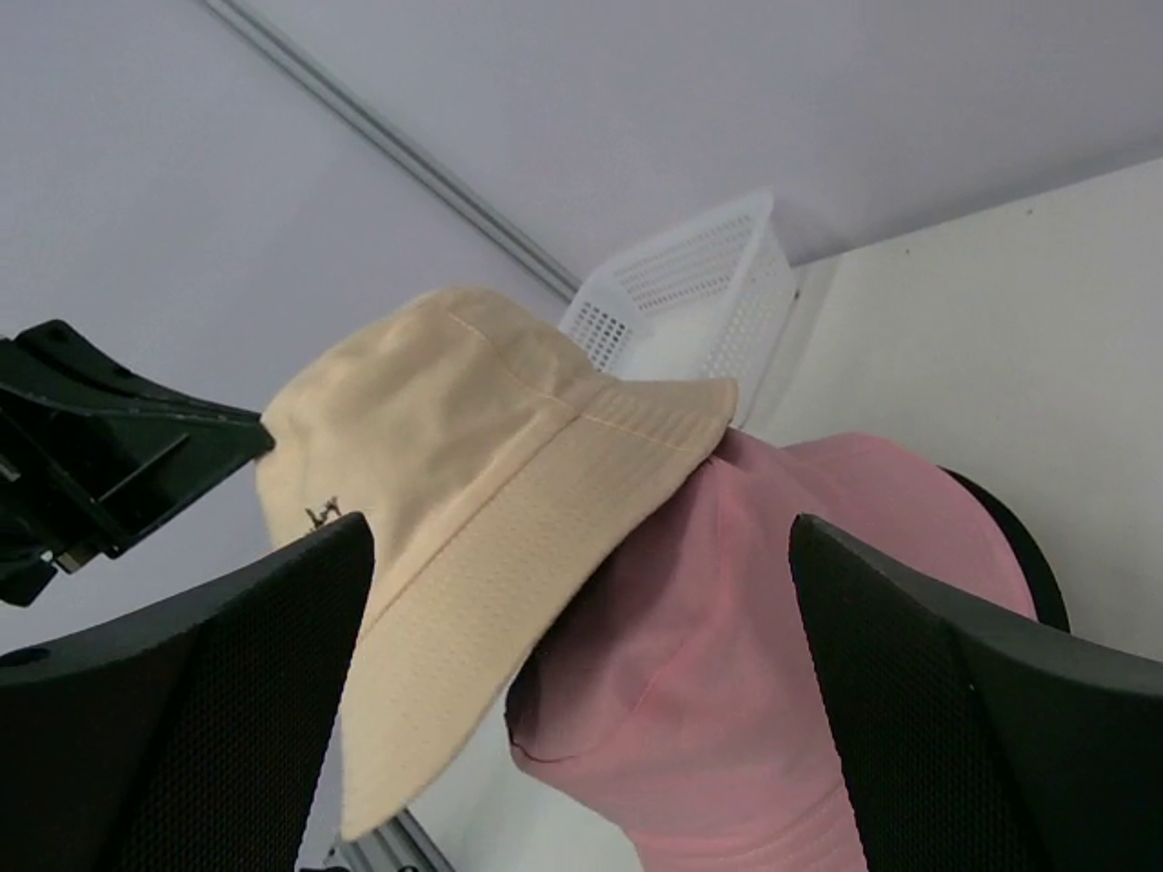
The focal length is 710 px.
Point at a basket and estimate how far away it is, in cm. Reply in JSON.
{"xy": [693, 304], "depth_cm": 90.0}
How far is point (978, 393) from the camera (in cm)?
50.9
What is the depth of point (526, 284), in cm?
102.7
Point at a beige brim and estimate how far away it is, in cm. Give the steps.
Location: (438, 658)
Edges: (453, 539), (551, 621)
Size in the image = √((551 - 453)² + (621 - 539)²) = 128 px
Real size ≈ 4.4 cm
Distance = focal length · real size / size in the image = 710 · 4.4 / 128 = 24.4 cm
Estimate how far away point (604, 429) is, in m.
0.268
